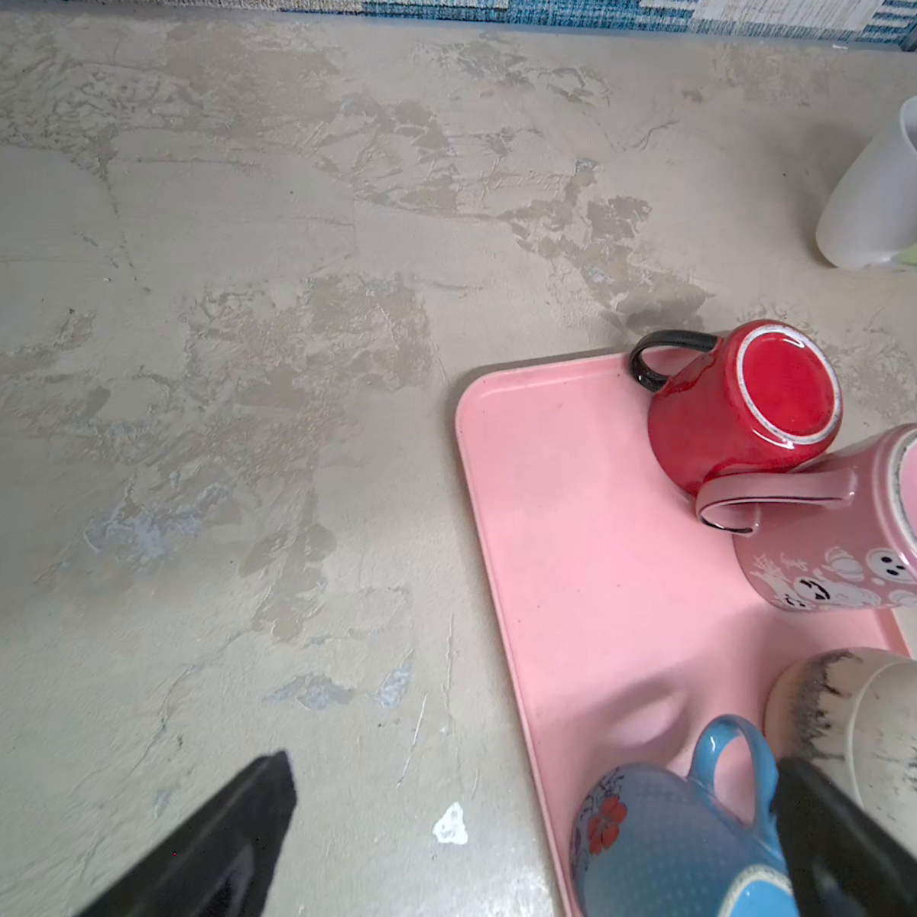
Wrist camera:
<question>Relative to the blue mug, is the camera's pointing error a rightward one? Return JSON.</question>
<answer>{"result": "no"}</answer>
<question>The handle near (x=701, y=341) would fall on which page of a book spread, left or right, if the image is printed mirrored? Return JSON.</question>
<answer>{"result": "left"}</answer>
<question>If someone wants the gripper to touch the blue mug, which way, right or left, should they move it in the camera's view? Return JSON.</question>
<answer>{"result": "right"}</answer>
<question>Which direction in the camera image, left or right, would you advise sending the gripper so it ends up farther from the handle? Return JSON.</question>
<answer>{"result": "left"}</answer>
